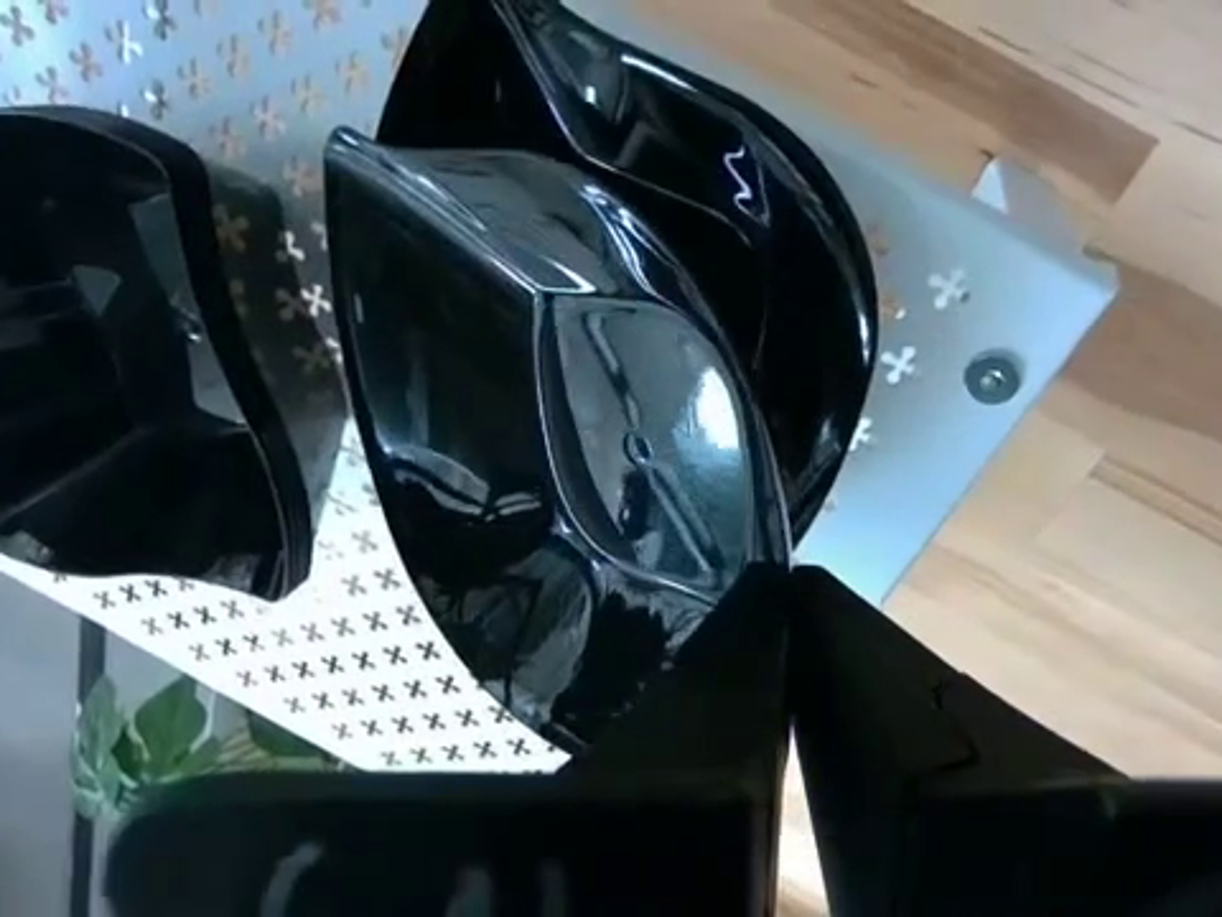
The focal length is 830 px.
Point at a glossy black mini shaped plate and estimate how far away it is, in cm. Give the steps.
Pixel: (92, 421)
Edges: (106, 115), (106, 574)
Size in the image = 574 - 115 = 459 px
Real size ~ 9.5 cm
Depth = focal length * real size / size in the image = 830 * 9.5 / 459 = 17.2 cm
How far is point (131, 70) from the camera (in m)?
0.165
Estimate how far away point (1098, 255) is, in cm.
25.6
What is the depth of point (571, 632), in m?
0.115
